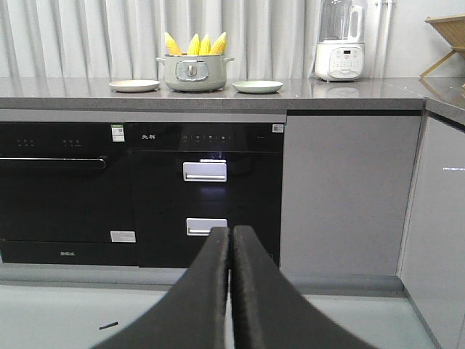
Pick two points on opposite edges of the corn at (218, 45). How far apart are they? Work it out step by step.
Physical span ~ 9.0 cm
Edges: (215, 53), (225, 33)
Span in the image = sqrt((225 - 215)**2 + (53 - 33)**2) = 22 px
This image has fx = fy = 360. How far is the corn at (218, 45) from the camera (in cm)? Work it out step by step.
Depth = focal length * physical span / span in the image = 360 * 9.0 / 22 = 147.3 cm
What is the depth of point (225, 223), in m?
1.43
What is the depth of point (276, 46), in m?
1.80
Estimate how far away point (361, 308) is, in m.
1.43
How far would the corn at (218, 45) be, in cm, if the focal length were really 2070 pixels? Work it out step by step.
Depth = focal length * physical span / span in the image = 2070 * 9.0 / 22 = 846.8 cm
